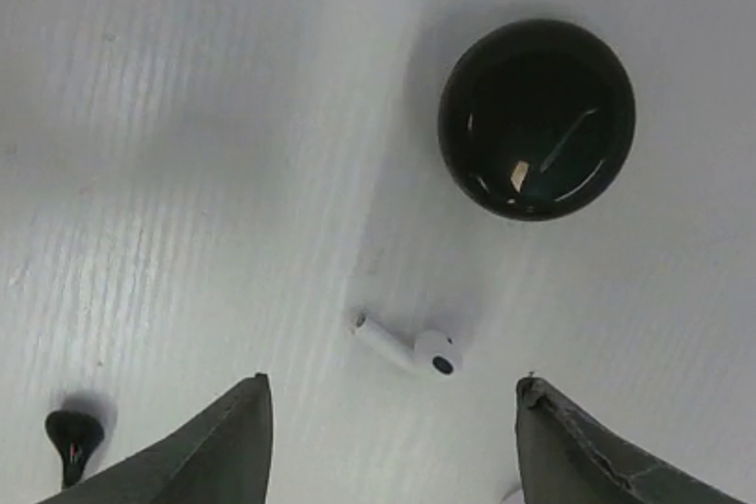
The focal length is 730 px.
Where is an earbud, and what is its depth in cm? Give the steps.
Pixel: (430, 354)
Edges: (356, 336), (461, 358)
Size in pixels = sqrt((461 - 356)^2 + (358 - 336)^2) = 107 px
Real size ≈ 3.2 cm
Depth = focal length * real size / size in pixels = 730 * 3.2 / 107 = 21.8 cm
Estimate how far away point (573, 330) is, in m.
0.214
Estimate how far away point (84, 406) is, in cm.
21.1
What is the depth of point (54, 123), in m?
0.186
